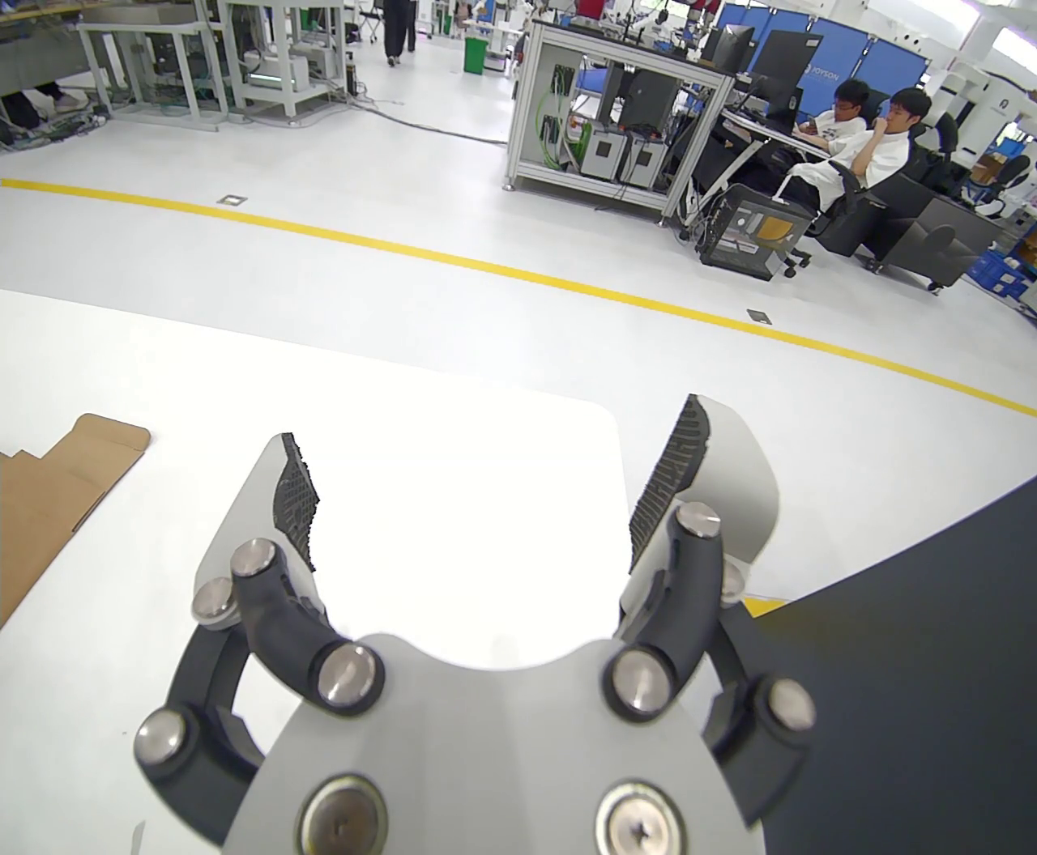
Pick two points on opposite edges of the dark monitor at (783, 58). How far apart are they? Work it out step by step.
Physical size: about 23.4 cm
Edges: (774, 78), (797, 32)
Apparent size = sqrt((797 - 774)^2 + (78 - 32)^2) = 51 px
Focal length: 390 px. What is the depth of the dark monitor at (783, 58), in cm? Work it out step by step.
Distance from the camera = focal length * physical size / apparent size = 390 * 23.4 / 51 = 178.9 cm
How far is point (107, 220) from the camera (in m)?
1.782
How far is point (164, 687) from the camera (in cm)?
22.7
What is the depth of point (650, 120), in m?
2.611
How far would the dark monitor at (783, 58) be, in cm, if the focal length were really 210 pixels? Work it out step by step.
Distance from the camera = focal length * physical size / apparent size = 210 * 23.4 / 51 = 96.4 cm
